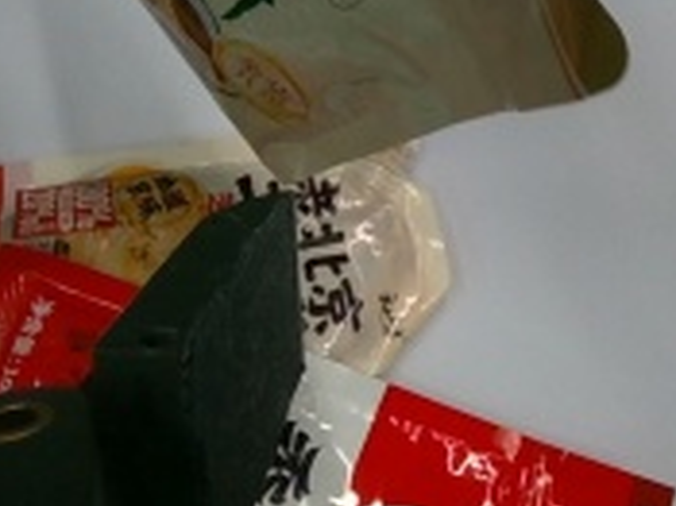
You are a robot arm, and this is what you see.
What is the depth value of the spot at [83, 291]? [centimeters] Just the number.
26.7
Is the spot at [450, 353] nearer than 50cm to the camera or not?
yes
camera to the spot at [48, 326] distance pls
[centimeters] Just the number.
26.2
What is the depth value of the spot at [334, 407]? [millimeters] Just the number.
281
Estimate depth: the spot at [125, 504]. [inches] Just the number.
2.9
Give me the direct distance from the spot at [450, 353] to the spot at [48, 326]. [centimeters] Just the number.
12.7
